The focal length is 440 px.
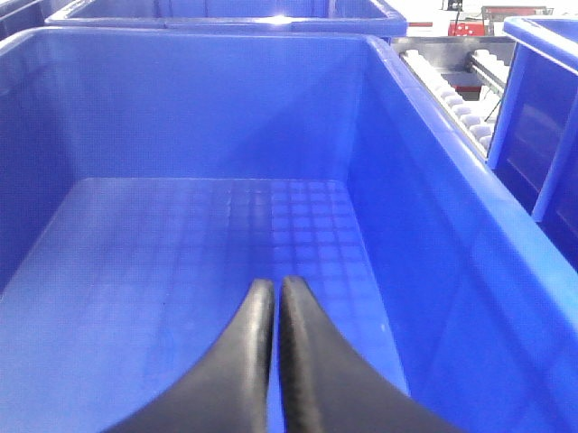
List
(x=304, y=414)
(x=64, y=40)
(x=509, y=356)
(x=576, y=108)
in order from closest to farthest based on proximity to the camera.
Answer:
(x=304, y=414) < (x=509, y=356) < (x=576, y=108) < (x=64, y=40)

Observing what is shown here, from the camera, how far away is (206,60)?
0.42m

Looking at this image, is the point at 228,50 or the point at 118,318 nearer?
the point at 118,318

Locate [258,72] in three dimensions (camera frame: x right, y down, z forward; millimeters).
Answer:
(-20, -121, 431)

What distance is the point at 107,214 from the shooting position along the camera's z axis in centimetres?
44.3

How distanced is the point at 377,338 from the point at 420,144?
0.473 feet

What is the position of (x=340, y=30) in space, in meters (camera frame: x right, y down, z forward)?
(0.060, -0.163, 0.435)

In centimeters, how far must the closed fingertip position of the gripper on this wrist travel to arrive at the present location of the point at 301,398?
5.1

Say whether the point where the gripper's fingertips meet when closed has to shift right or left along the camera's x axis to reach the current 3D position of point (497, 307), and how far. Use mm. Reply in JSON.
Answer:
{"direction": "right", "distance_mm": 90}

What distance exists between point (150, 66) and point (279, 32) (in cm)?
12.7

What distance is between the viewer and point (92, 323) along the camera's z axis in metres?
0.33

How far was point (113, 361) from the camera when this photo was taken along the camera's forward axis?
30.6cm

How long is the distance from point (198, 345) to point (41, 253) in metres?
0.18

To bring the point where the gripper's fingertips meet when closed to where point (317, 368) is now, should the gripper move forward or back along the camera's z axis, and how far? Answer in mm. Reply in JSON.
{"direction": "back", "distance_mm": 45}

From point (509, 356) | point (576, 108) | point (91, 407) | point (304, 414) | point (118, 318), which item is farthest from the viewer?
point (576, 108)

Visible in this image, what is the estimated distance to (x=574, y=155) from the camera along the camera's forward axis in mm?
387

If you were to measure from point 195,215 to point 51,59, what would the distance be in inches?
7.79

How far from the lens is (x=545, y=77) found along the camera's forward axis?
0.42m

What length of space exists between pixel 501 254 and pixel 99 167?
421mm

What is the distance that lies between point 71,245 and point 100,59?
0.578 feet

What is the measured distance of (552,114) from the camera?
416 mm

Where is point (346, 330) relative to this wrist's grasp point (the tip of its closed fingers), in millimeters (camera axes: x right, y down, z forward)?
(49, 69, 208)

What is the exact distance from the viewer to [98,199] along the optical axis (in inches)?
18.22

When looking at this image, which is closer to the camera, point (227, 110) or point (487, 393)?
point (487, 393)

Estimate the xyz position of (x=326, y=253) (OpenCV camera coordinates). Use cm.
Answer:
(4.2, 5.1, 40.1)

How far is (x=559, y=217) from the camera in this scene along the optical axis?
410 millimetres
